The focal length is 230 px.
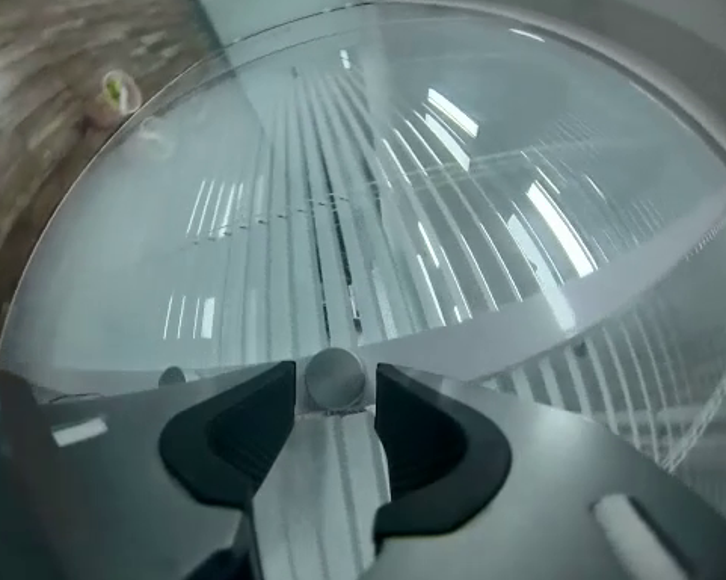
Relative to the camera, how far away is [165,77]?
3.217ft

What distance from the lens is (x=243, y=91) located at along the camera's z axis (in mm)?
412

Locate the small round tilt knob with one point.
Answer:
(335, 376)

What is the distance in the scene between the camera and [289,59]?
18.80 inches

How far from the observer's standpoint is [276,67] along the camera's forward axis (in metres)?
0.462
